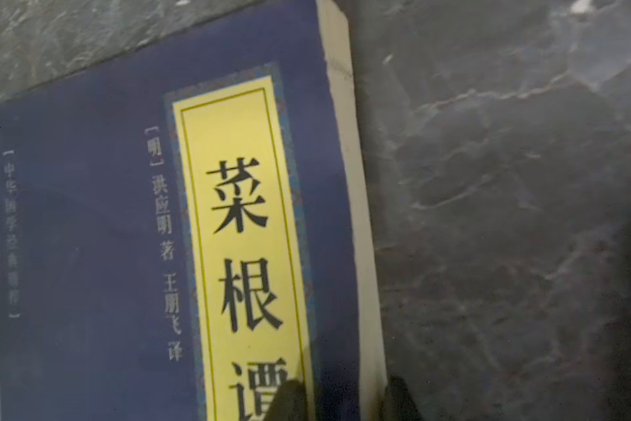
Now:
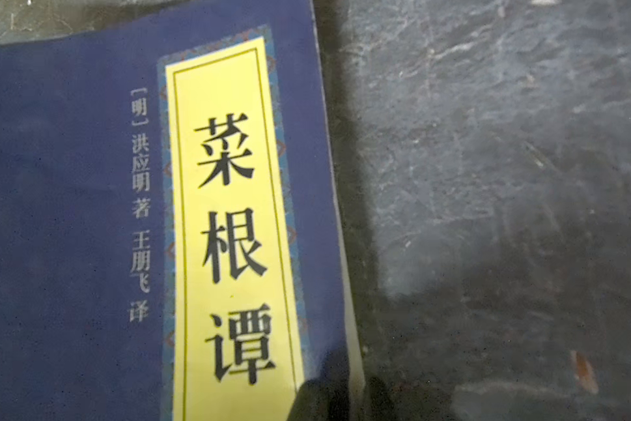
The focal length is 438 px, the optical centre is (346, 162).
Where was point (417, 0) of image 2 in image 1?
[113, 14]
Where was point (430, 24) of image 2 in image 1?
[122, 29]
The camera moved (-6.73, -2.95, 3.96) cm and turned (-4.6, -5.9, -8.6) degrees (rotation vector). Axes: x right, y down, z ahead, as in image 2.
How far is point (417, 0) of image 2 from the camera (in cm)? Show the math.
Match in image 1: (113, 14)
Lens distortion: small, but non-square pixels can throw off triangulation
Depth by eye ≈ 10.0 cm
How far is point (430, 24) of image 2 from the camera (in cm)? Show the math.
Match in image 1: (122, 29)
Lens distortion: small, but non-square pixels can throw off triangulation
Depth by eye ≈ 9.9 cm
